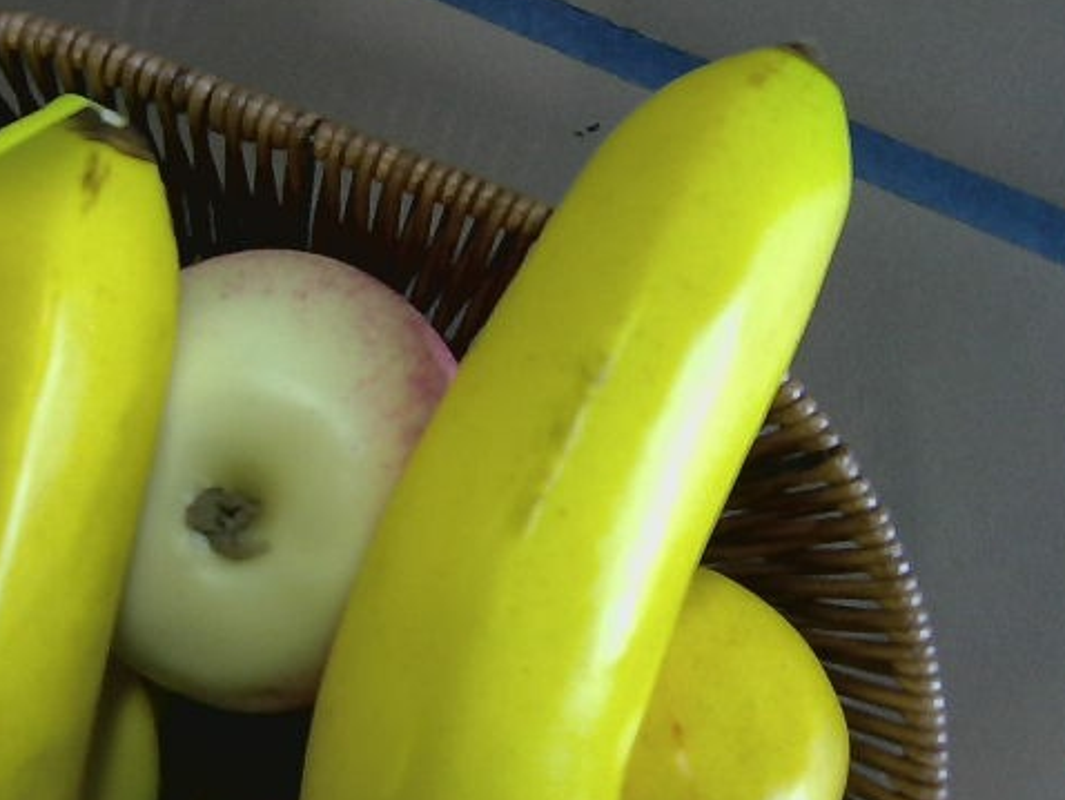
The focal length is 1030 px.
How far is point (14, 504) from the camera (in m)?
0.128
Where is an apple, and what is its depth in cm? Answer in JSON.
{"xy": [308, 382], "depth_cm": 15.9}
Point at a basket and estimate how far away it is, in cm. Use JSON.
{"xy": [259, 172], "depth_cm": 19.4}
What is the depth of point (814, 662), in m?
0.170
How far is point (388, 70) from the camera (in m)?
0.226
